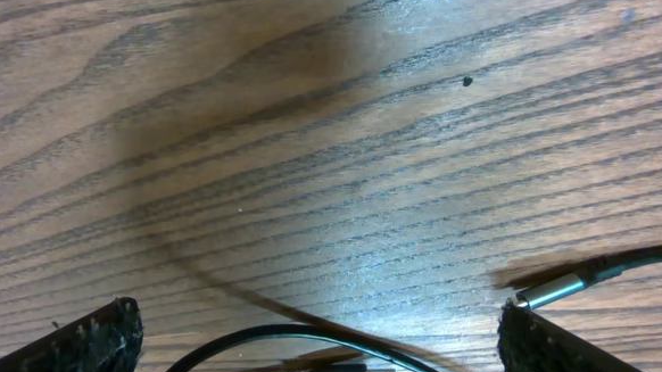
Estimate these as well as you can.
Could you estimate how far point (331, 168) is from the camera in mm? No need to be exact. -> Around 127 mm
distance camera point (167, 337)
Report lengths in mm. No need to be exact. -> Around 157 mm
Between point (179, 184) and point (592, 340), which is nearer the lens? -> Point (179, 184)
Please tell me the depth of point (452, 108) as seen from the camera. Report lengths in mm. No need to be exact. -> Around 119 mm
Along the viewing direction, how far away is point (455, 213) in mm? No need to be exact. -> Around 132 mm
